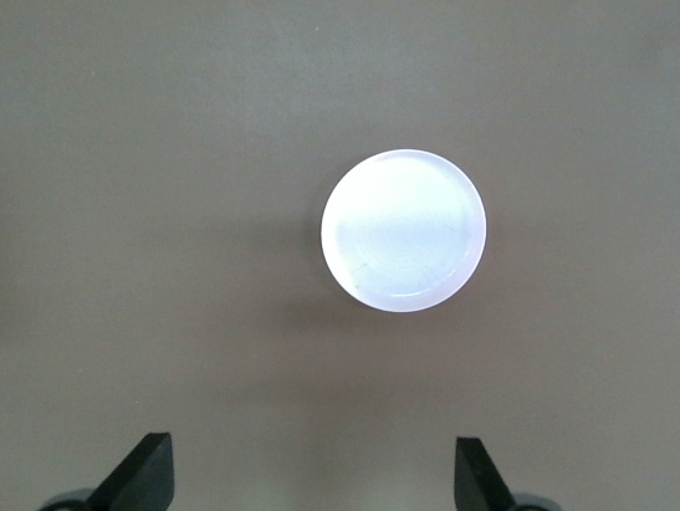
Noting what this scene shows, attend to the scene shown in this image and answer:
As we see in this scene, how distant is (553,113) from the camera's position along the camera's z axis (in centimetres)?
52.8

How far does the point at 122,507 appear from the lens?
0.115 meters

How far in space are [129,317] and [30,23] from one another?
331 mm

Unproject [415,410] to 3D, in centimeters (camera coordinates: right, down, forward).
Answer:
(9.7, 19.9, 60.7)

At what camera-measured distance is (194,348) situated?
0.589 meters

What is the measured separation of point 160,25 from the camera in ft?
1.673

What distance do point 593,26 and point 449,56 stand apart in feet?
0.510

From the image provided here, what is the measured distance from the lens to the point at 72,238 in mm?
559

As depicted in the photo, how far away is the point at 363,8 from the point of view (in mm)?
506

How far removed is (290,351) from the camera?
1.935 ft

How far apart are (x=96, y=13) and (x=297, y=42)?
0.209 metres

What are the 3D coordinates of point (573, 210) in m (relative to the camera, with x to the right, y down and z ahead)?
(0.270, -0.052, 0.551)

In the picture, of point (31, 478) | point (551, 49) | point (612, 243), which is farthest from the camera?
point (31, 478)

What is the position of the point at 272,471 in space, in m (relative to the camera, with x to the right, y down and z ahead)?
(-0.089, 0.287, 0.628)

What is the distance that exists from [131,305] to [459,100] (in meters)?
0.446

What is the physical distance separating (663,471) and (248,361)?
1.885 ft

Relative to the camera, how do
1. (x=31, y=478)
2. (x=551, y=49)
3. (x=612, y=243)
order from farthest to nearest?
(x=31, y=478) → (x=612, y=243) → (x=551, y=49)

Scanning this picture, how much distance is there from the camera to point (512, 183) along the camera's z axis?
544mm

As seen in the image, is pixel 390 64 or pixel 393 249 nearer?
pixel 390 64

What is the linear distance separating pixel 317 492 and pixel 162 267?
0.359m

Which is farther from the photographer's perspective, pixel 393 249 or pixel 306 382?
pixel 306 382

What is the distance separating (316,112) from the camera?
20.80 inches

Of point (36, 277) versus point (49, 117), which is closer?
point (49, 117)
